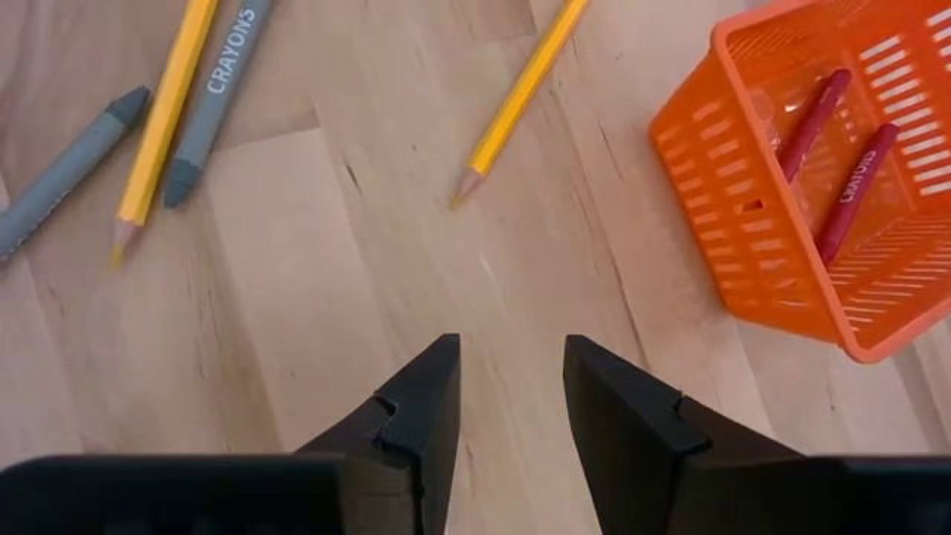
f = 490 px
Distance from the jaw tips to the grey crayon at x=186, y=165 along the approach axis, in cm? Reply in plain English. Along where the gripper points, the separation between its tips and the grey crayon at x=186, y=165 is 5.5 cm.
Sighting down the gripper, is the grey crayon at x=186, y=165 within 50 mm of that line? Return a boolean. False
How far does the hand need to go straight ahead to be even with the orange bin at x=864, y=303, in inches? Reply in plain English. Depth-wise, along the approach, the orange bin at x=864, y=303 lies in front of the fingers by 2.4 in.
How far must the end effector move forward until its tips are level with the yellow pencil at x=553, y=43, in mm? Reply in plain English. Projected onto the approach axis, the distance from the fingertips to the yellow pencil at x=553, y=43 comes to 112 mm.
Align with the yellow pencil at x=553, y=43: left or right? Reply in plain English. Relative to my fingers, the yellow pencil at x=553, y=43 is on my right.
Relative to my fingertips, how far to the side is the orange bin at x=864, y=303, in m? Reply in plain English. Measured sideways from the fingers, the position of the orange bin at x=864, y=303 is 0.128 m to the right.
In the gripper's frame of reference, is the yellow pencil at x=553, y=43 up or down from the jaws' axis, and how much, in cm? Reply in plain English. The TCP, moving up or down in gripper coordinates to center on the yellow pencil at x=553, y=43, needs to go 7.3 cm up.
